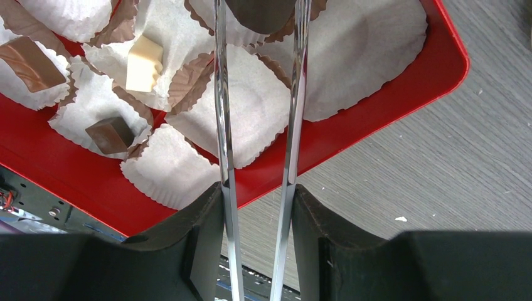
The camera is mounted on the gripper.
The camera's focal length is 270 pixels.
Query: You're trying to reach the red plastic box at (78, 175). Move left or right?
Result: left
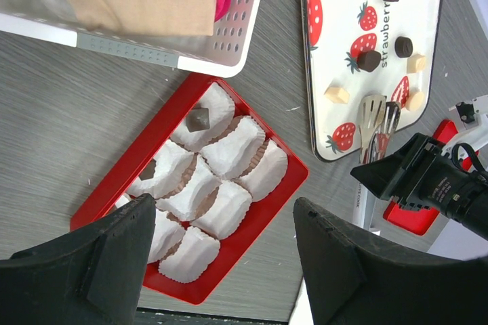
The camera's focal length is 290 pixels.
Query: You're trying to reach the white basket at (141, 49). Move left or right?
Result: left
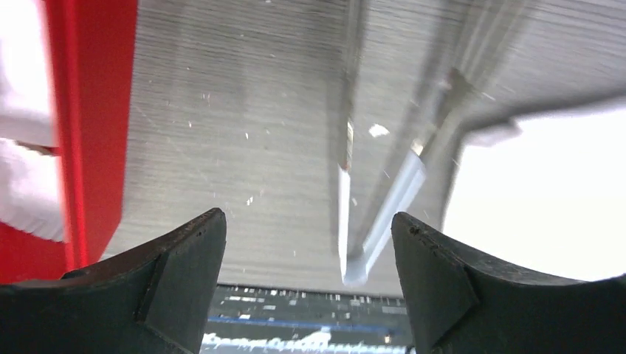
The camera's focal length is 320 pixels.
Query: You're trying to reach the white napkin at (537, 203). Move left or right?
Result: right
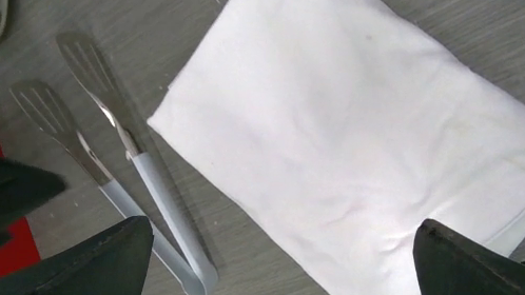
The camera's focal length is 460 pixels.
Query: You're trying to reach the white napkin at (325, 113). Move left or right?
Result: right
